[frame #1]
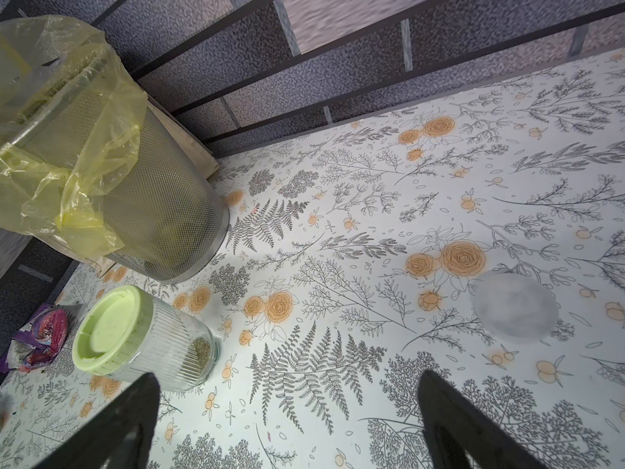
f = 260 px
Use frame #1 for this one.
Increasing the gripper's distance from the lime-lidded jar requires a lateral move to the right.
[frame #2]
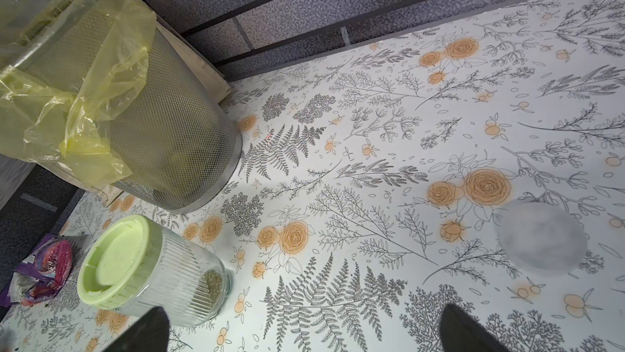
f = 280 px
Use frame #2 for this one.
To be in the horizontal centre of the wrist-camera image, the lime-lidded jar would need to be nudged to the right.
